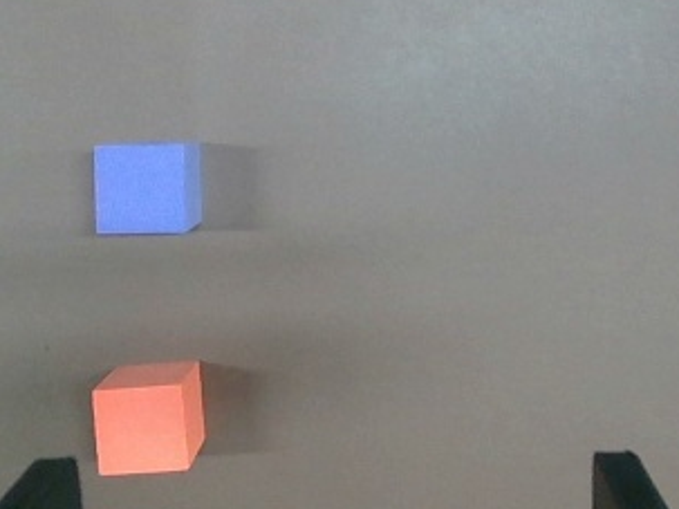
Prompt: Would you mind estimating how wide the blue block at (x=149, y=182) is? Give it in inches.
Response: roughly 2.7 in

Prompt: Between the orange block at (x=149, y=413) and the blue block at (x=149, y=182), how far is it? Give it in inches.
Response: roughly 6.2 in

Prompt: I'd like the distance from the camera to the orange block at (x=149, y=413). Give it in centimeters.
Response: roughly 59.1 cm

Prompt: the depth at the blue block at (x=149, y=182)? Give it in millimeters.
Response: roughly 580 mm

